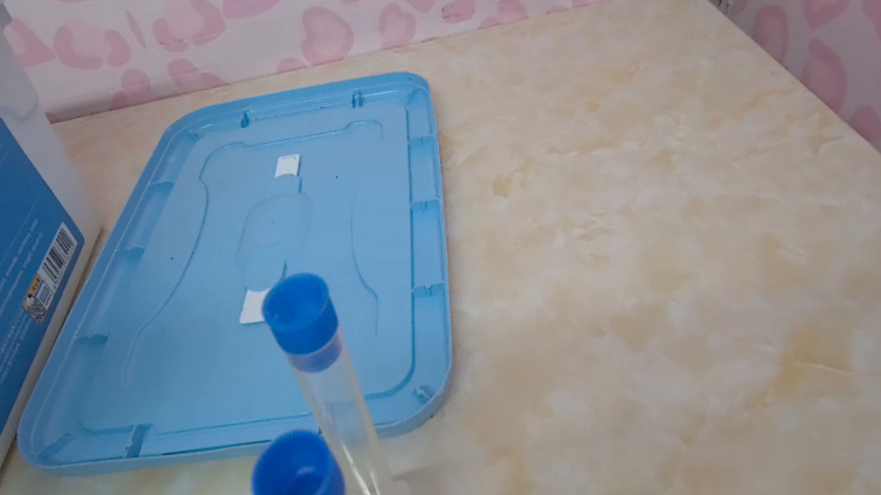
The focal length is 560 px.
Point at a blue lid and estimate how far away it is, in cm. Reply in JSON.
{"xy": [289, 182], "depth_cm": 43.7}
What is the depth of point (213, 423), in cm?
30.2
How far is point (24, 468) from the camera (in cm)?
31.0
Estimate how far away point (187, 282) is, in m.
0.380
